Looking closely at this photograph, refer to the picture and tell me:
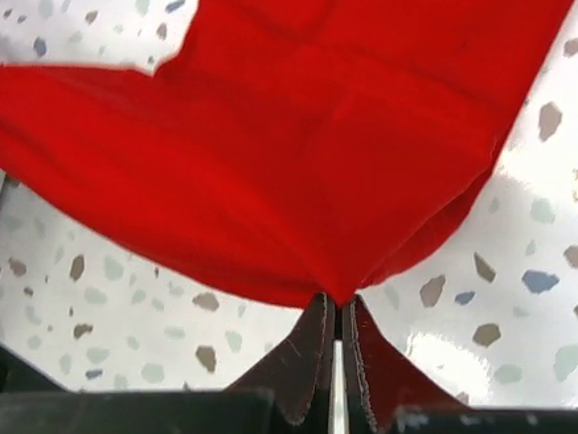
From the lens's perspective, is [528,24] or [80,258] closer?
[528,24]

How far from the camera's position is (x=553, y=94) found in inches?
10.82

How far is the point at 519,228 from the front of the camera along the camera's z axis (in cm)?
27.9

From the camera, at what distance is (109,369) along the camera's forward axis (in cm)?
39.1

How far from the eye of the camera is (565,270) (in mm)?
268

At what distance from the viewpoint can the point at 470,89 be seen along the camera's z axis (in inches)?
11.23

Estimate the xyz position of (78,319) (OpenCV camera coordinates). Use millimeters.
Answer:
(-157, 78, 405)

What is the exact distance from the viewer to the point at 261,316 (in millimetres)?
342

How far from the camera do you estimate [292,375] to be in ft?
0.285

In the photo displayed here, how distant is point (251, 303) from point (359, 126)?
0.134m

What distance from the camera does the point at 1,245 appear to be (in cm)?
44.0

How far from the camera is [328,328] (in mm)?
113

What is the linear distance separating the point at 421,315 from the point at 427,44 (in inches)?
6.18

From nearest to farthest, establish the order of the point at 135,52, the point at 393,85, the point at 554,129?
the point at 554,129, the point at 393,85, the point at 135,52

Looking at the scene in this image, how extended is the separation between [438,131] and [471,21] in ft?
0.208

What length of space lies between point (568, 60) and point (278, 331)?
234mm

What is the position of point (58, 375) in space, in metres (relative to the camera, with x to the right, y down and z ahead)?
(-0.176, 0.122, 0.411)

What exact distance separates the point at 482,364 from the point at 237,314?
0.523 ft

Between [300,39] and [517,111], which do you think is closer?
[517,111]

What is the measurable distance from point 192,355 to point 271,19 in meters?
0.229

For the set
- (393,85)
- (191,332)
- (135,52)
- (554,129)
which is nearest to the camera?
(554,129)

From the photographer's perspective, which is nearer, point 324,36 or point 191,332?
point 324,36

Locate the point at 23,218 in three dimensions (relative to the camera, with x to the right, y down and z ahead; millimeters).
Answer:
(-208, 2, 432)
